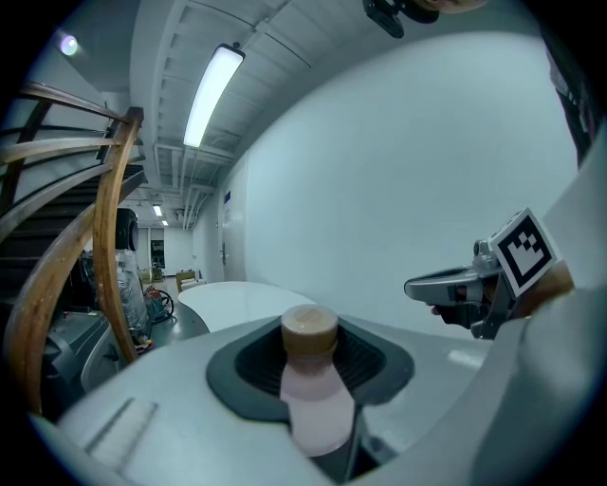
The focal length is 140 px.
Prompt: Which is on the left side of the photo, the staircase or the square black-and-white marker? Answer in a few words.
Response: The staircase

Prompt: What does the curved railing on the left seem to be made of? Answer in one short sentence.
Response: It seems to be made of wood.

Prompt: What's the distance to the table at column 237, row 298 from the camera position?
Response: About 29.4 inches.

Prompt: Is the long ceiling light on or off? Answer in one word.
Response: On

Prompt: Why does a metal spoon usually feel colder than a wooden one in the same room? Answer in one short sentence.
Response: Metal conducts heat away from your hand faster than wood does.

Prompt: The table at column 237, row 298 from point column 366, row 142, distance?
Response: About 40.2 inches.

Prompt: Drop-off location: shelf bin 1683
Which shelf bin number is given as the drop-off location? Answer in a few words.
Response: Shelf bin 1683

